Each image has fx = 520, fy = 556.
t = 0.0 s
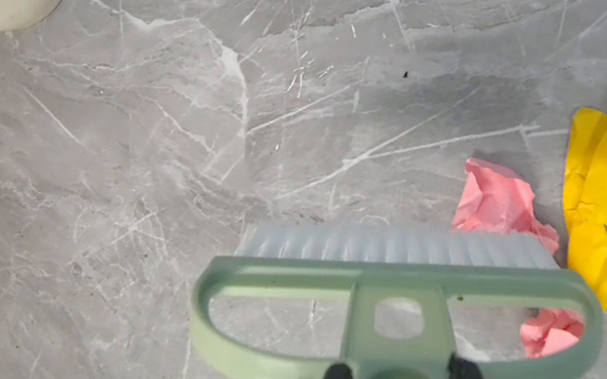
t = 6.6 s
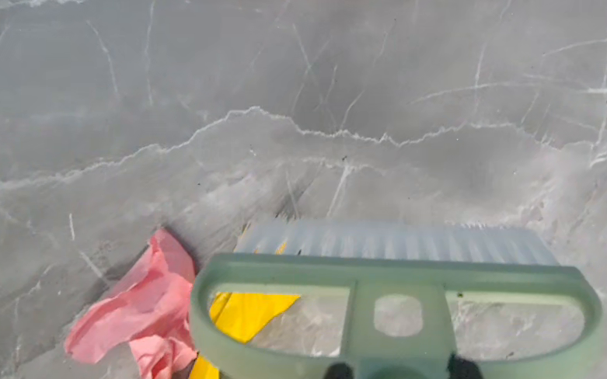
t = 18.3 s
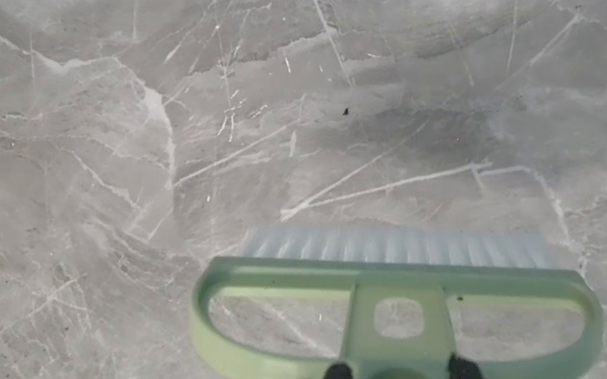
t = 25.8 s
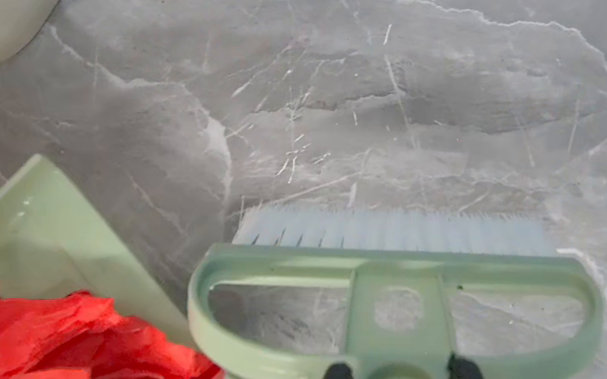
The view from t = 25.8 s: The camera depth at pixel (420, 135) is 25.9 cm.
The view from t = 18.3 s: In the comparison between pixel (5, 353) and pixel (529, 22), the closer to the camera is pixel (529, 22).
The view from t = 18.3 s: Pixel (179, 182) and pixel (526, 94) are 17.3 cm apart.
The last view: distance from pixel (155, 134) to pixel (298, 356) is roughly 21.9 cm
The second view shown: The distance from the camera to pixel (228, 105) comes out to 25.2 cm.
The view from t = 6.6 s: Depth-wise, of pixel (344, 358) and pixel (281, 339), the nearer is pixel (344, 358).
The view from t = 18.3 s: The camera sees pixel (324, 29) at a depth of 25.3 cm.
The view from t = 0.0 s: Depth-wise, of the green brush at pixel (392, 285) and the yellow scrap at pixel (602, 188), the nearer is the green brush.
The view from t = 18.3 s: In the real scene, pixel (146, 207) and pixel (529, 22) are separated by 20.5 cm, point to point.
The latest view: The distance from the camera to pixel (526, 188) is 23.8 cm.
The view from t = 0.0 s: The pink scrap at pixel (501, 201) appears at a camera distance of 23.2 cm.
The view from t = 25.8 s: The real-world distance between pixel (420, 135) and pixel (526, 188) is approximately 5.7 cm.
